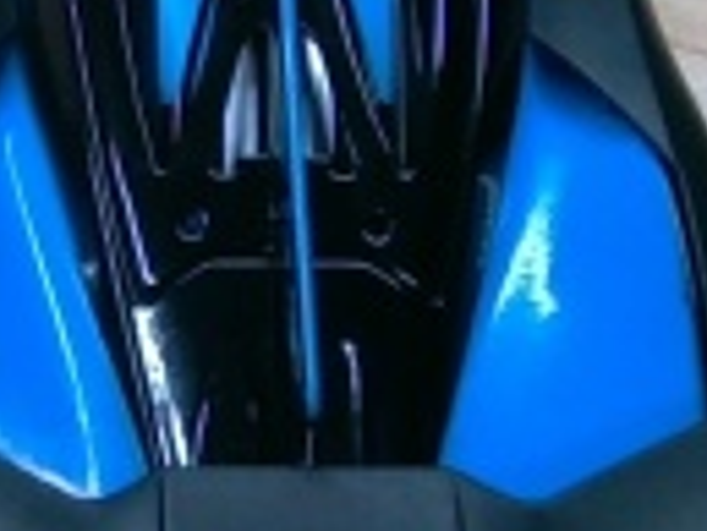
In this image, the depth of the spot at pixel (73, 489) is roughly 7 centimeters.
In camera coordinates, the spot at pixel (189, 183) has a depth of 7 centimeters.
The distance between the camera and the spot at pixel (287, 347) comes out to 7 centimeters.
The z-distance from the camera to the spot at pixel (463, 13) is 8 centimeters.
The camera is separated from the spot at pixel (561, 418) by 7 centimeters.
